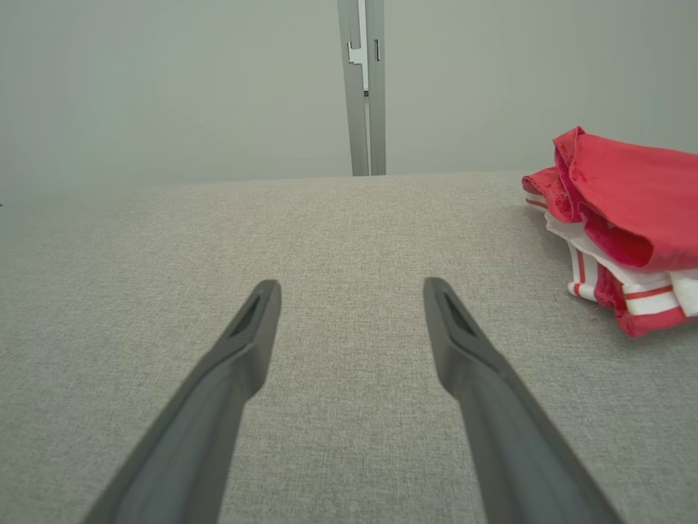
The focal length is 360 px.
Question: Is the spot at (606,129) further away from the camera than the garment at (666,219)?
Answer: Yes

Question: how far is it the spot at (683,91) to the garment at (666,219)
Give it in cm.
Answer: 65.6 centimeters

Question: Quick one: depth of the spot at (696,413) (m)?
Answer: 0.184 meters

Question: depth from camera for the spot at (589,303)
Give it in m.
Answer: 0.244 meters

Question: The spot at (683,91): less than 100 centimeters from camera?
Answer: Yes

